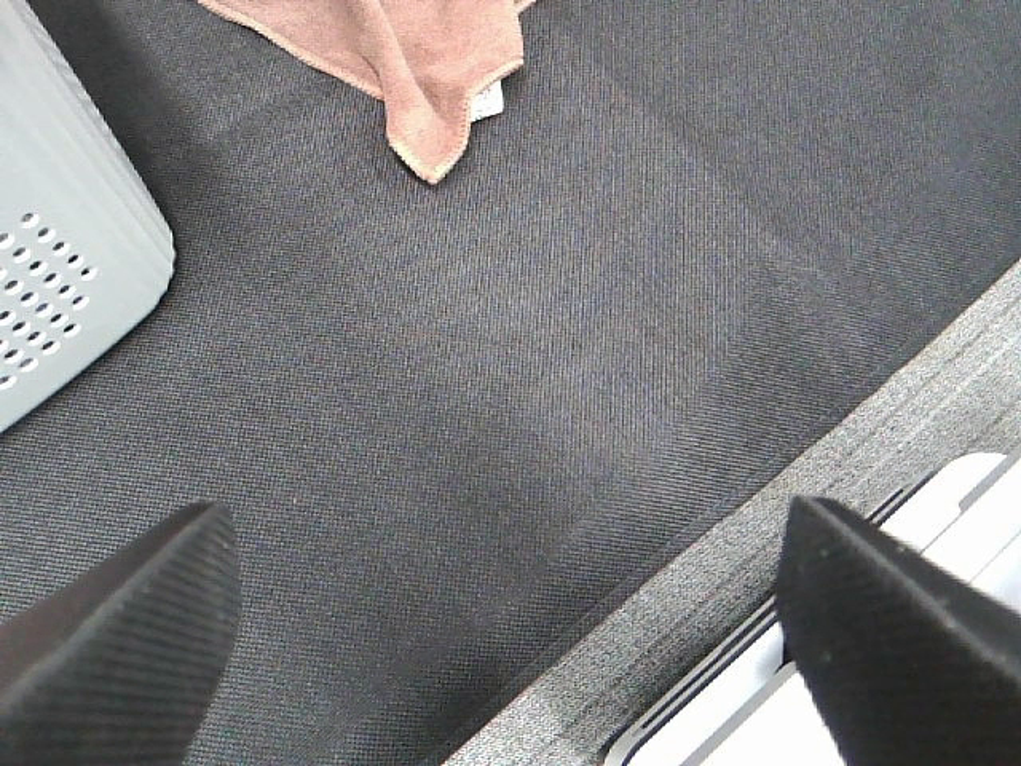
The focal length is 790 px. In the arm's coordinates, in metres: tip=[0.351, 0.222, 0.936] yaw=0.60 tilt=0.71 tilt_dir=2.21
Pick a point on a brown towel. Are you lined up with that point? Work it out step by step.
Brown towel: pixel (423, 56)
Where the gripper would land if lowered straight down: (513, 604)
Gap right in the picture ≈ -0.047 m
Gap up in the picture ≈ 0.265 m
Picture right, in the arm's axes = (cos(yaw), sin(yaw)) = (cos(0.60), sin(0.60)) = (0.825, 0.565)
Picture up, in the arm's axes = (-sin(yaw), cos(yaw)) = (-0.565, 0.825)
Move = gap right × picture right + gap up × picture up = -0.047 × (0.825, 0.565) + 0.265 × (-0.565, 0.825) = (-0.189, 0.192) m
New position = tip + move = (0.351, 0.222) + (-0.189, 0.192) = (0.162, 0.414) m
Distance to move = √((-0.189)² + 0.192²) = 0.269 m
Lined up (within 0.02 m)? 0.269 ≥ 0.02, so no
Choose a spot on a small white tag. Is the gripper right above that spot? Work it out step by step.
Small white tag: pixel (487, 104)
Where the gripper would land if lowered straight down: (513, 604)
Gap right in the picture ≈ -0.014 m
Gap up in the picture ≈ 0.236 m
Picture right, in the arm's axes = (cos(yaw), sin(yaw)) = (cos(0.60), sin(0.60)) = (0.825, 0.565)
Picture up, in the arm's axes = (-sin(yaw), cos(yaw)) = (-0.565, 0.825)
Move = gap right × picture right + gap up × picture up = -0.014 × (0.825, 0.565) + 0.236 × (-0.565, 0.825) = (-0.145, 0.187) m
New position = tip + move = (0.351, 0.222) + (-0.145, 0.187) = (0.206, 0.409) m
Distance to move = √((-0.145)² + 0.187²) = 0.237 m
Lined up (within 0.02 m)? 0.237 ≥ 0.02, so no
